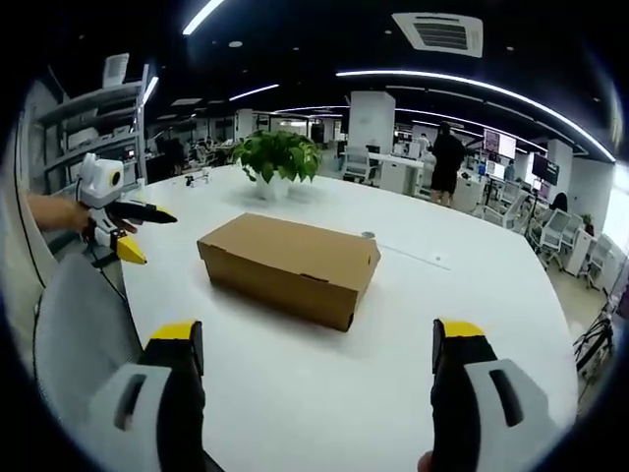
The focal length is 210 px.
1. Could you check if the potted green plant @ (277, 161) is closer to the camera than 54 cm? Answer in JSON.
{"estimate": false}
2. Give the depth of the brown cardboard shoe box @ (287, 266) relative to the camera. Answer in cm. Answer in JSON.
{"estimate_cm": 29.0}
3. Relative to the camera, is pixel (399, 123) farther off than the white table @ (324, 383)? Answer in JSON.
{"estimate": true}
